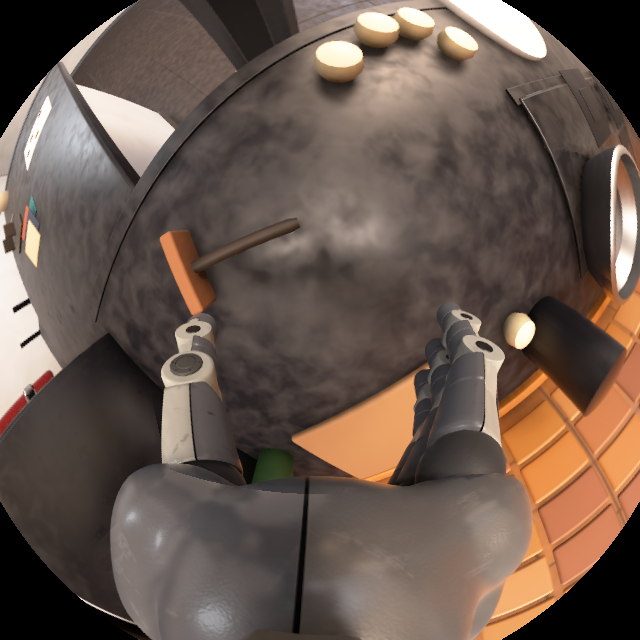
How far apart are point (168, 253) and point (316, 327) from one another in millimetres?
198

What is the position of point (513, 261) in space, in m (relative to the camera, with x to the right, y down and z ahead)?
(0.275, -0.083, 0.222)

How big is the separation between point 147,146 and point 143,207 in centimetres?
52.9

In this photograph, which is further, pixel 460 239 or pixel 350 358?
pixel 350 358

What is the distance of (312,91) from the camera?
15.3 cm

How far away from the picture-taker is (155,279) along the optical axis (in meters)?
0.257

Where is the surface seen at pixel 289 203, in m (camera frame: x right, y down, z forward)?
(-0.033, -0.126, 0.216)

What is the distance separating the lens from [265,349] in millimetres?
297

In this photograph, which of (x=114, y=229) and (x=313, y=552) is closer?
(x=313, y=552)

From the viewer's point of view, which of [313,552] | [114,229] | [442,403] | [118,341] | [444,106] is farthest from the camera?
[118,341]

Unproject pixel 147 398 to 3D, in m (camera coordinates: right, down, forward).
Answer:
(-0.331, 0.150, 0.316)

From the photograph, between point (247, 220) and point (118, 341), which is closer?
point (247, 220)

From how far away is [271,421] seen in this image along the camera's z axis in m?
0.365

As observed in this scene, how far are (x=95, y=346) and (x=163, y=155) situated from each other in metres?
0.356

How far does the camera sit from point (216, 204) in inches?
8.48

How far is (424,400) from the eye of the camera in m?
0.136

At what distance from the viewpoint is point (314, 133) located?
7.06 inches

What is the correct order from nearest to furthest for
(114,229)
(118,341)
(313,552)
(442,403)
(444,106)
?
(313,552) < (442,403) < (444,106) < (114,229) < (118,341)

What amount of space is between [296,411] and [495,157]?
48.5 cm

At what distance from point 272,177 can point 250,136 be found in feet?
0.202

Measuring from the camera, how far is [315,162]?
19.5 centimetres

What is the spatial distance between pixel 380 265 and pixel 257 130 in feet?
0.703

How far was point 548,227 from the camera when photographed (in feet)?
0.623
